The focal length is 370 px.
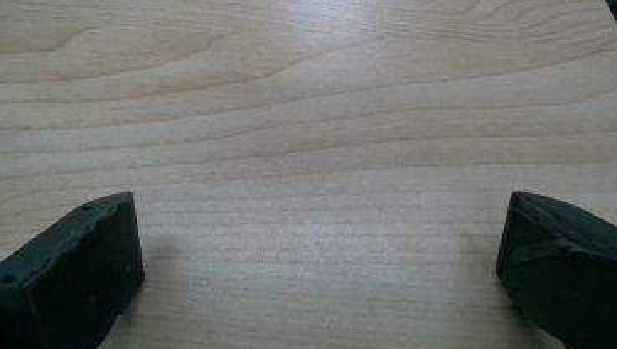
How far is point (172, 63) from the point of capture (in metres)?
0.128

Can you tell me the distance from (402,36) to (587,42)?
0.068 meters

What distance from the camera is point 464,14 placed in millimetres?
146

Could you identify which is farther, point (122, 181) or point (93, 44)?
point (93, 44)

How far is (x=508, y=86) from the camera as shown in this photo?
0.425 feet

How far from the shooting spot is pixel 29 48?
129 mm

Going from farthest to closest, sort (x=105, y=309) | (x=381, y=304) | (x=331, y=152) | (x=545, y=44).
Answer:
1. (x=545, y=44)
2. (x=331, y=152)
3. (x=381, y=304)
4. (x=105, y=309)

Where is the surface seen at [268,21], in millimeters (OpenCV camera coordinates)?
(-15, -58, 140)

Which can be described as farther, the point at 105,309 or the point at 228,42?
the point at 228,42

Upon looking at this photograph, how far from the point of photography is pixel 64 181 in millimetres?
105

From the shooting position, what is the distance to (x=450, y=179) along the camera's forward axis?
112 mm

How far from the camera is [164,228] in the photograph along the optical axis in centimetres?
10.0

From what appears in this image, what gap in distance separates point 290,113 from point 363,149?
0.086 feet

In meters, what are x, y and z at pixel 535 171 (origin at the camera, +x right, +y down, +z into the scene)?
(0.069, -0.001, 0.115)

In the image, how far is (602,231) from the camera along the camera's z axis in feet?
0.219

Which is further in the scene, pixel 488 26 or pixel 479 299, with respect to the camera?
pixel 488 26

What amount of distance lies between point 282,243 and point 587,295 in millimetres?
65

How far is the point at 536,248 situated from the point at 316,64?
0.088m

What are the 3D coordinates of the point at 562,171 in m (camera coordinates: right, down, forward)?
(0.077, -0.001, 0.115)

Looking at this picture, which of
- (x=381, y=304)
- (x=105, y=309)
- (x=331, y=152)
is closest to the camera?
(x=105, y=309)

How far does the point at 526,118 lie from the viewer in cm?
12.4

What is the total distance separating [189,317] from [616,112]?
0.484 ft

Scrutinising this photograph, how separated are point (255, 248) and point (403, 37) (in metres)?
0.095
